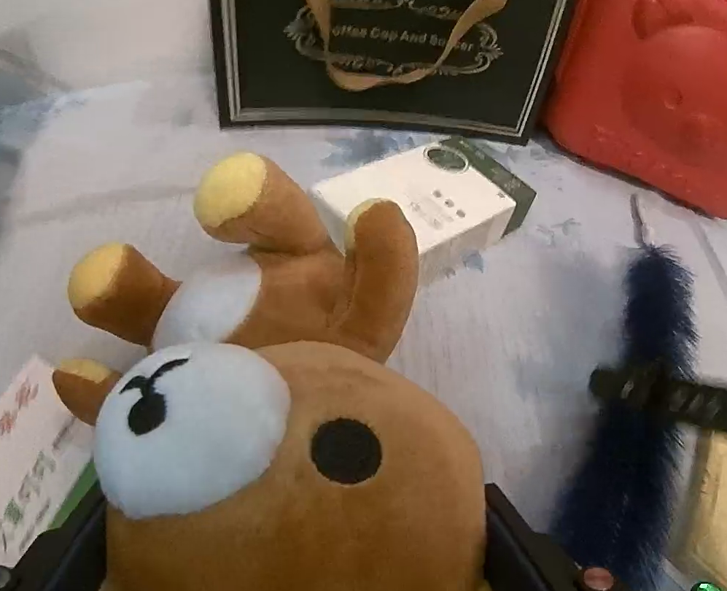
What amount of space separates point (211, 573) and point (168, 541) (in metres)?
0.01

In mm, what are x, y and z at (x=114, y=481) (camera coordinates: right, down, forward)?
(-49, 37, 74)

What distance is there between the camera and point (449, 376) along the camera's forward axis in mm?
221

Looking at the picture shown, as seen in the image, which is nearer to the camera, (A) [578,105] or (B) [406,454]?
(B) [406,454]

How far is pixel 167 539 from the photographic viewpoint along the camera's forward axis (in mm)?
71

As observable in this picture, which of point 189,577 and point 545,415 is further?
point 545,415

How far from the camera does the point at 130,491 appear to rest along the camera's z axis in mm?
72

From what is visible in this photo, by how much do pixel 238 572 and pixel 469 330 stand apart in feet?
0.63

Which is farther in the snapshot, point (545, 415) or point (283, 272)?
point (545, 415)

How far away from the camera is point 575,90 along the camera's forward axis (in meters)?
0.32

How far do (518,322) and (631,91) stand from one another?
0.24 m

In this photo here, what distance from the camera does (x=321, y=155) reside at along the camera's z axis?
0.32m

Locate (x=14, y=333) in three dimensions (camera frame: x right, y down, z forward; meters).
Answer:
(-0.194, 0.015, 0.196)

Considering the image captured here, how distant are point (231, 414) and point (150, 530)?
0.097ft

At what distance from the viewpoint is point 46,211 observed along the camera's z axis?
25.8 centimetres

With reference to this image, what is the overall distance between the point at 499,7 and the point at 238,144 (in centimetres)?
22.5

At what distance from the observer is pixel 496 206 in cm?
26.1

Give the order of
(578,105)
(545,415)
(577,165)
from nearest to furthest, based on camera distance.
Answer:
(545,415), (578,105), (577,165)

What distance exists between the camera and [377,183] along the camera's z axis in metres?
0.25

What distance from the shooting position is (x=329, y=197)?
0.24 metres

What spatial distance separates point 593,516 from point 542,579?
14.2 cm

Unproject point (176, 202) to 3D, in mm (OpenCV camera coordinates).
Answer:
(-120, -64, 273)

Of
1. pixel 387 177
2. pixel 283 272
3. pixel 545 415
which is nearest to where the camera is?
pixel 283 272
